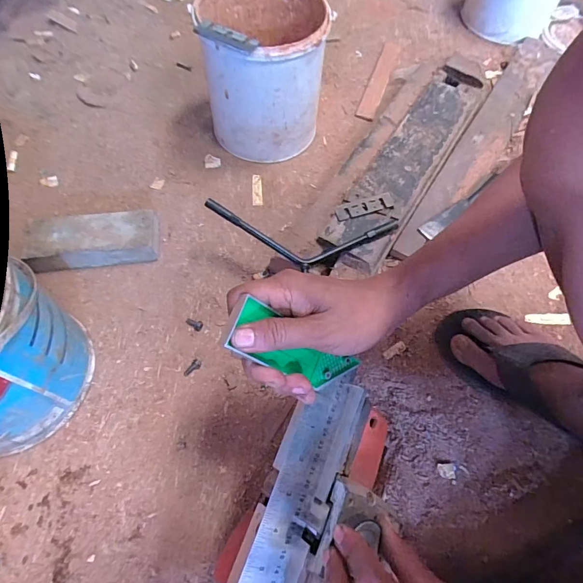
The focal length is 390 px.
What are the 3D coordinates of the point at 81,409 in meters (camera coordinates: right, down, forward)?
(-0.243, 0.137, 0.452)

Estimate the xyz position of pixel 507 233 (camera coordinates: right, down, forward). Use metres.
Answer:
(0.163, -0.044, 0.295)

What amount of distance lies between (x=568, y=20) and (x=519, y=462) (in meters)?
1.03

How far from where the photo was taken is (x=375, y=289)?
0.28 m

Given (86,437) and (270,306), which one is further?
(86,437)

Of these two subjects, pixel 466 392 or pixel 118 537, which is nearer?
pixel 118 537

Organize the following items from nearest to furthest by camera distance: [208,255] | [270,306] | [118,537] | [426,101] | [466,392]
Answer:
[270,306]
[118,537]
[466,392]
[208,255]
[426,101]

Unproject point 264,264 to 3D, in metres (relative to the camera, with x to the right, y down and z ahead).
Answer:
(-0.039, -0.038, 0.551)

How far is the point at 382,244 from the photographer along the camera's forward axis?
0.53 m

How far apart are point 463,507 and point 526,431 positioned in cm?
12.4

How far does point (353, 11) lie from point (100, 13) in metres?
0.54

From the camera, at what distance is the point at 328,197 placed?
569 mm

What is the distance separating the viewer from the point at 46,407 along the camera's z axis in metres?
0.40

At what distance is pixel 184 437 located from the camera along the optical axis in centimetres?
44.4

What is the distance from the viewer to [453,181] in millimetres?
622

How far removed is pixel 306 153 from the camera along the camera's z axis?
2.171 feet

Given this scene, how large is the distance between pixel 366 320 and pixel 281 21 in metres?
0.57

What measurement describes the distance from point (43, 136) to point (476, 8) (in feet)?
2.96

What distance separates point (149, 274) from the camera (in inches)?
21.24

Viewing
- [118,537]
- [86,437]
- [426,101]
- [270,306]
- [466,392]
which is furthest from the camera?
[426,101]

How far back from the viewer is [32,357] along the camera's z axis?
35.6cm

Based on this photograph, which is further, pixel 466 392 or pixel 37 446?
pixel 466 392

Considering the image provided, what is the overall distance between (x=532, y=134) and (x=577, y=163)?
0.04m
